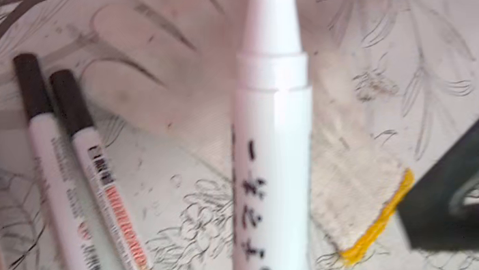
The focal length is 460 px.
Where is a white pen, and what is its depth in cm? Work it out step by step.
Position in the image: (274, 96)
Endpoints: (235, 198), (309, 198)
Apparent size = 309 − 235 = 74 px
Actual size ≈ 1.2 cm
Depth = focal length × actual size ÷ apparent size = 460 × 1.2 ÷ 74 = 7.5 cm
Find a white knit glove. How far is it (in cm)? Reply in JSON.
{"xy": [175, 81], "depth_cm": 27.3}
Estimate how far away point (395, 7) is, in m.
0.343
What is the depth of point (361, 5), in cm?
33.5
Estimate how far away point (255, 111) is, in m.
0.072
